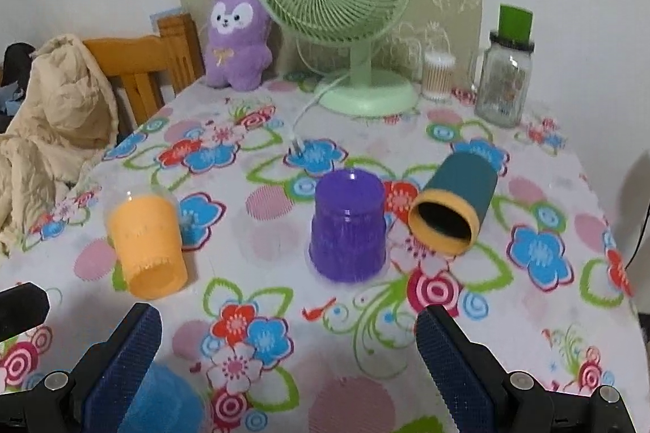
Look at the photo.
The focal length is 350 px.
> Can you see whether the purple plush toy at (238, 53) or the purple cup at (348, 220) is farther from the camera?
purple plush toy
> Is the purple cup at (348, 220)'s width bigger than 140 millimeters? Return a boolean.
false
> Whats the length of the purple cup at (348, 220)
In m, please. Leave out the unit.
0.090
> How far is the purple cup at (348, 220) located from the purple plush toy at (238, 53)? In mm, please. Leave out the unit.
453
